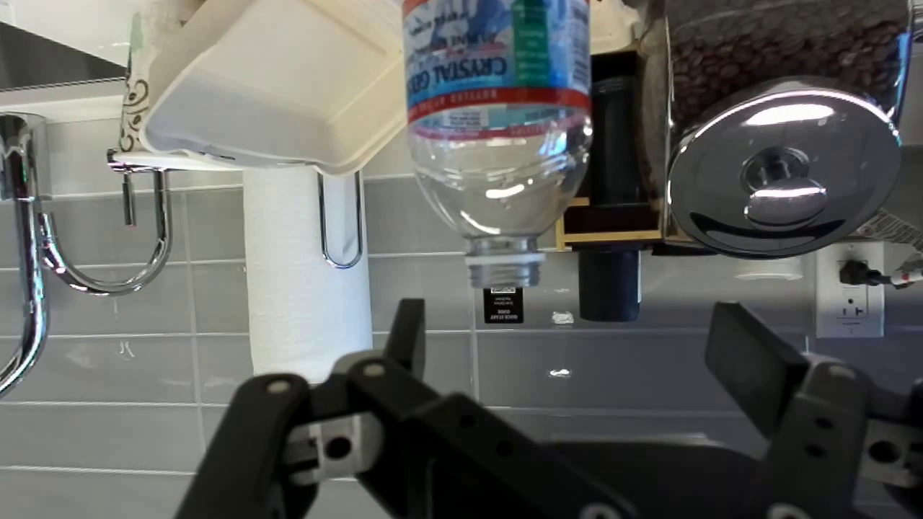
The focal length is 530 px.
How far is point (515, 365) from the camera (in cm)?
66.9
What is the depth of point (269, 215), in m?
0.525
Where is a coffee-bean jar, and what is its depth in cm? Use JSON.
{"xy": [787, 172], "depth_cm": 31.9}
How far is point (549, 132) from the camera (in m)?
0.164
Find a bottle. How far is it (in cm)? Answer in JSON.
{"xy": [497, 151], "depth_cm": 16.3}
